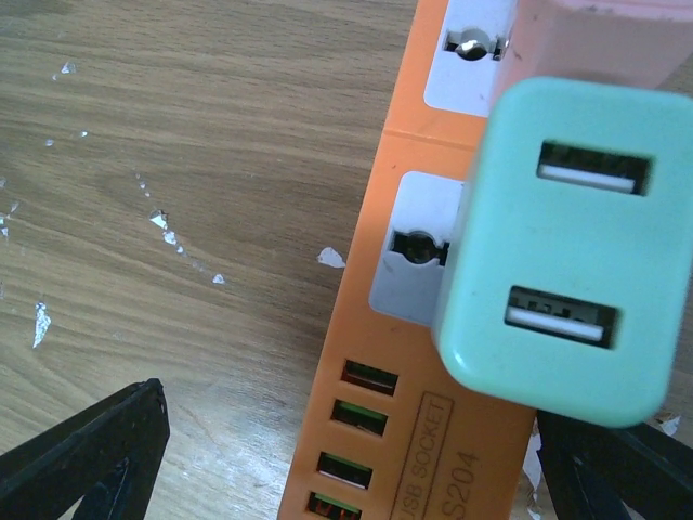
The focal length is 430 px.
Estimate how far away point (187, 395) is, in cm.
13.8
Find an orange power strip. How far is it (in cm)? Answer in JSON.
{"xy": [363, 326], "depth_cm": 9.6}
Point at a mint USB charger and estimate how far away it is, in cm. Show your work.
Location: (563, 249)
Opposite edges: (539, 408), (605, 85)
Apparent size = √((605 − 539)² + (408 − 85)²) = 330 px
Physical size ≈ 3.9 cm
Depth = focal length × physical size / apparent size = 430 × 3.9 / 330 = 5.1 cm
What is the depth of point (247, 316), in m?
0.136
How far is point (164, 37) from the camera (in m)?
0.153
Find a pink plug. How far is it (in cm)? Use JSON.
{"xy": [606, 33], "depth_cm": 5.6}
